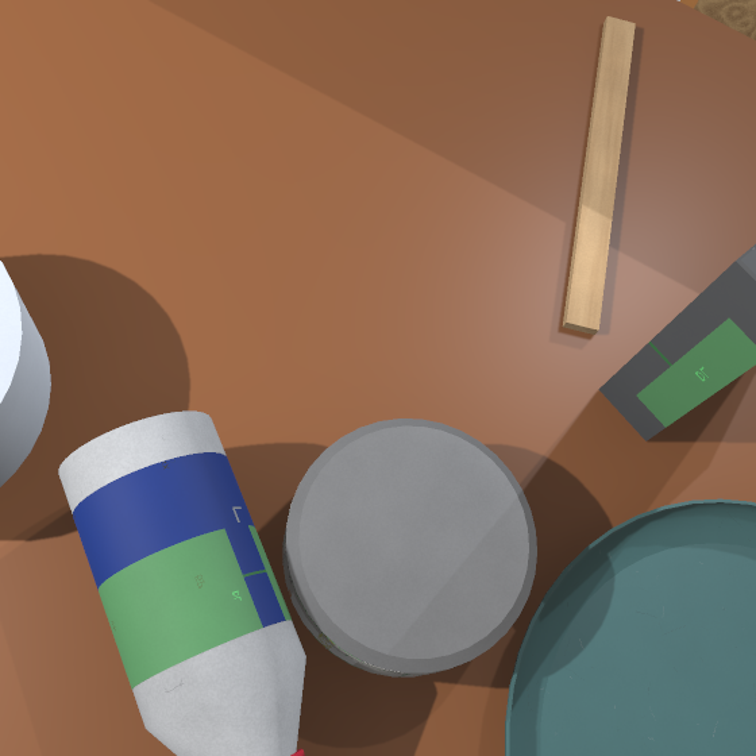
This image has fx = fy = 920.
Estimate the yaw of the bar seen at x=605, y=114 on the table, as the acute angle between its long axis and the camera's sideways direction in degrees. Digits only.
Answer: 79
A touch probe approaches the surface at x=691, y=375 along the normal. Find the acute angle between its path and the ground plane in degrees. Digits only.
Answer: 0
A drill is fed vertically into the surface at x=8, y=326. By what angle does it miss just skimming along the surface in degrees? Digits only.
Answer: 90
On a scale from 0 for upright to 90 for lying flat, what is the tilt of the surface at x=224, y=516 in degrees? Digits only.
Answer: 48
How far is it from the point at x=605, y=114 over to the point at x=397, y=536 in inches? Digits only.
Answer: 9
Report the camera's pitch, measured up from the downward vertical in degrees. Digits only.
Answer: 22
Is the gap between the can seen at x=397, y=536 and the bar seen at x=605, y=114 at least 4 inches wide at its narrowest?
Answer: No.
